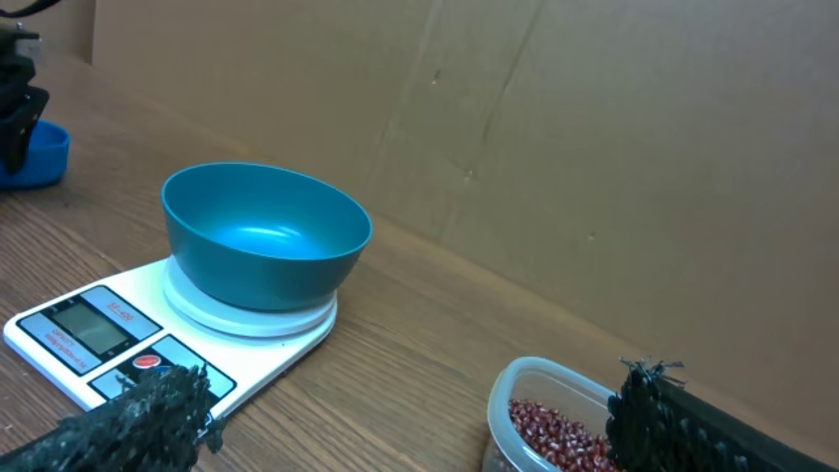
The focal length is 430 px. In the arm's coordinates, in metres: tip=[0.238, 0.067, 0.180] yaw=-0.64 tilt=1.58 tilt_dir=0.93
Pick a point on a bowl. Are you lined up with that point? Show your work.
Bowl: pixel (272, 231)
Going straight down, the gripper lands: below the picture
Gap right in the picture ≈ -0.100 m
Gap up in the picture ≈ 0.312 m
Picture right, in the arm's axes = (cos(yaw), sin(yaw)) = (cos(-0.64), sin(-0.64)) = (0.802, -0.597)
Picture up, in the arm's axes = (-sin(yaw), cos(yaw)) = (0.597, 0.802)
Move = gap right × picture right + gap up × picture up = -0.100 × (0.802, -0.597) + 0.312 × (0.597, 0.802) = (0.106, 0.310) m
Goal = tip + move = (0.238, 0.067) + (0.106, 0.310) = (0.344, 0.377) m
Length of the move = √(0.106² + 0.310²) = 0.328 m
Lined up (within 0.02 m)? 0.328 ≥ 0.02, so no
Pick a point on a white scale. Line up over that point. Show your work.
White scale: pixel (138, 321)
Going straight down, the gripper lands: below the picture
Gap right in the picture ≈ -0.148 m
Gap up in the picture ≈ 0.175 m
Picture right, in the arm's axes = (cos(yaw), sin(yaw)) = (cos(-0.64), sin(-0.64)) = (0.802, -0.597)
Picture up, in the arm's axes = (-sin(yaw), cos(yaw)) = (0.597, 0.802)
Move = gap right × picture right + gap up × picture up = -0.148 × (0.802, -0.597) + 0.175 × (0.597, 0.802) = (-0.014, 0.229) m
Goal = tip + move = (0.238, 0.067) + (-0.014, 0.229) = (0.224, 0.296) m
Length of the move = √((-0.014)² + 0.229²) = 0.229 m
Lined up before the move (within 0.02 m)? 0.229 ≥ 0.02, so no
